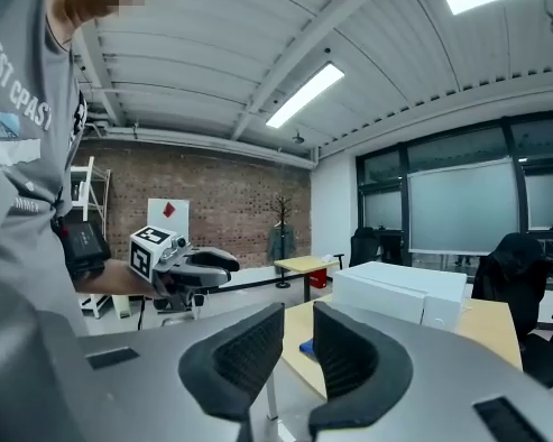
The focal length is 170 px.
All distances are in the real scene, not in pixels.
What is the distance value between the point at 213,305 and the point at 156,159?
257.1 cm

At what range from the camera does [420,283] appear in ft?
1.354

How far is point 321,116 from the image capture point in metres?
2.405

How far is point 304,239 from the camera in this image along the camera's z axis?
393.3 centimetres

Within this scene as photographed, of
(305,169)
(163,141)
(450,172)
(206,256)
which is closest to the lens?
(206,256)

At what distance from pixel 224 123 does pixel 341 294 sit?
306.9 cm

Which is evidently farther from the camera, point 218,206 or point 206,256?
point 218,206

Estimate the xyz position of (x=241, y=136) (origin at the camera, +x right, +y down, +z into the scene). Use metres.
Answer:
(-0.704, -1.652, 3.116)

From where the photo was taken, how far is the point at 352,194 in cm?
309.0

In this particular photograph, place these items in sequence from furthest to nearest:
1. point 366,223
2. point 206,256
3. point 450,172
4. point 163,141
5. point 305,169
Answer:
point 305,169 > point 366,223 > point 163,141 > point 450,172 > point 206,256

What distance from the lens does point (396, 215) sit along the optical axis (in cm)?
251.8

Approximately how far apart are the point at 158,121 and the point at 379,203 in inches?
164.77

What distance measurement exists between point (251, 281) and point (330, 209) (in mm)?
2211

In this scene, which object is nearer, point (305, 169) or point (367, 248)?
point (367, 248)

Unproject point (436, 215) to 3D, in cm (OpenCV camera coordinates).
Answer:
(243.1, -7.2, 193.1)

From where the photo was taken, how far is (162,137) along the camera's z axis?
229.6cm

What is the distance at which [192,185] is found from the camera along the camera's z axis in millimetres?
2826

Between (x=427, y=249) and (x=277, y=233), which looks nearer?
(x=427, y=249)

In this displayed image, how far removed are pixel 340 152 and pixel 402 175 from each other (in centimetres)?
136.5

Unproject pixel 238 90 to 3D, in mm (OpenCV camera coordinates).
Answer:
(-531, -1686, 1873)

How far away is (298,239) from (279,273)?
0.878 metres

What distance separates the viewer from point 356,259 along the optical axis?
2.630 meters

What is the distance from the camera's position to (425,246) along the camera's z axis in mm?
2082
